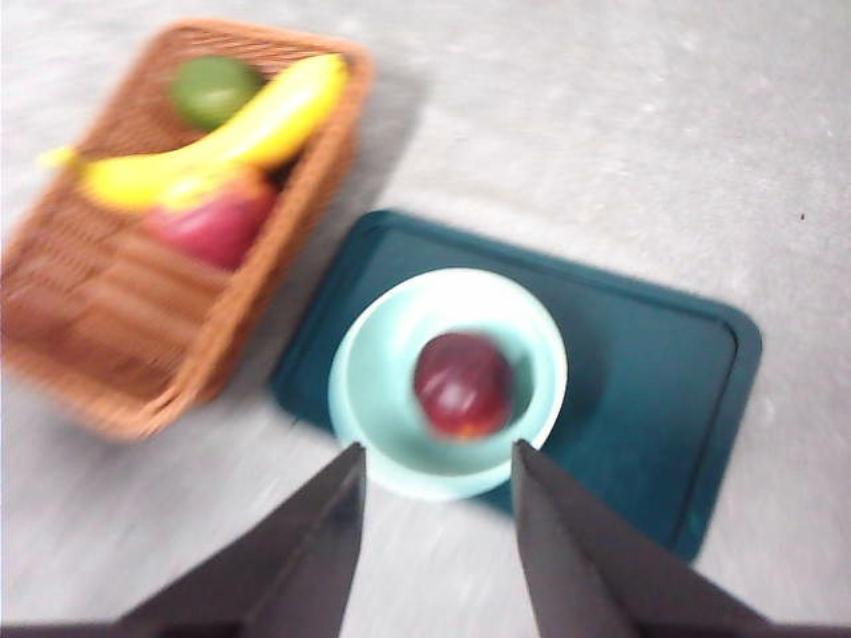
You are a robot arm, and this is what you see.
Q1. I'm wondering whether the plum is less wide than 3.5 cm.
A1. No

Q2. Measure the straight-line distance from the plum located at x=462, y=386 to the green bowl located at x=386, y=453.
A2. 5.4 cm

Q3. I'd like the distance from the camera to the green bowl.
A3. 31.3 cm

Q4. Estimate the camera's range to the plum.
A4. 30.5 cm

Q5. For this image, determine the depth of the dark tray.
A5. 33.8 cm

